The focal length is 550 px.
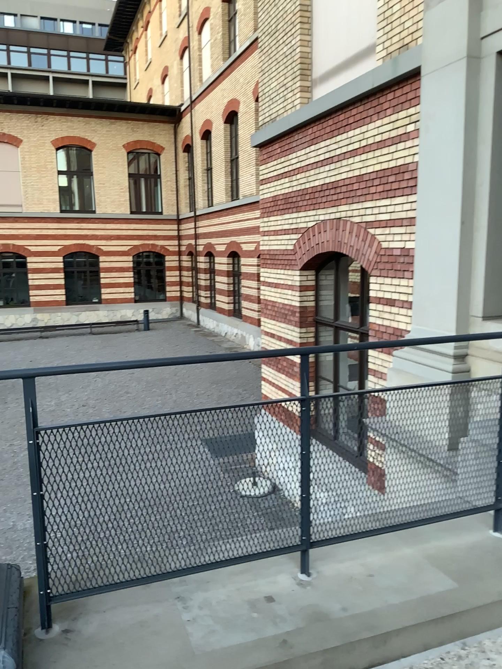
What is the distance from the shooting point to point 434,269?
15.0 ft

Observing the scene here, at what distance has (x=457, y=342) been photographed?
4.37 metres

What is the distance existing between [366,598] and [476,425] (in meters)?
0.97

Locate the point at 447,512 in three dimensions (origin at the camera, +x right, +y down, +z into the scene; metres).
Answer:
(0.97, 0.91, 2.73)

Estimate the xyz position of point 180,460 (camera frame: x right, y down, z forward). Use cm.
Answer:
(-27, 53, 219)

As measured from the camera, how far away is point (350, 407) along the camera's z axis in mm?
2441

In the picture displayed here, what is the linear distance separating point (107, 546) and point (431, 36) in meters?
4.44

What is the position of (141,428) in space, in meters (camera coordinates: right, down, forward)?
(-0.42, 0.39, 2.11)

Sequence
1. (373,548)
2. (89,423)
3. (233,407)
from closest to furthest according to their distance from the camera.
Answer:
(89,423)
(233,407)
(373,548)

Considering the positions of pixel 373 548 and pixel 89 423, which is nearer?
pixel 89 423

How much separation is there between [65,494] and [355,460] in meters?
1.23

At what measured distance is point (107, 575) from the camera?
215 cm

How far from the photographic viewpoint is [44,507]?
2.04 m

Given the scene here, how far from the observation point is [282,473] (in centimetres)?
235

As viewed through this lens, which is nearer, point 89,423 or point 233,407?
point 89,423

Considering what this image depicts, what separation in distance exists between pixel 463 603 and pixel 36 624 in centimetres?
168

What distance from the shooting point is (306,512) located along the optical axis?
7.86 ft

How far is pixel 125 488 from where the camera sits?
2127 millimetres

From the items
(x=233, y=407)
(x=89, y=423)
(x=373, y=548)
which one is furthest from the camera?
(x=373, y=548)

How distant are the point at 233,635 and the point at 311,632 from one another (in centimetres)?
29

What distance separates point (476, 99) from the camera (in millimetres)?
4180

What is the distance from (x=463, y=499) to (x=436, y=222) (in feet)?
8.25
